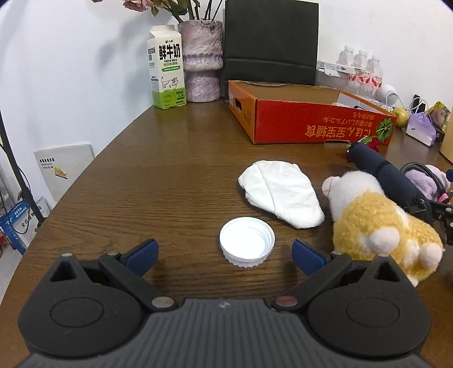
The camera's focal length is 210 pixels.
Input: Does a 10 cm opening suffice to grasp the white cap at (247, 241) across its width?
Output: Yep
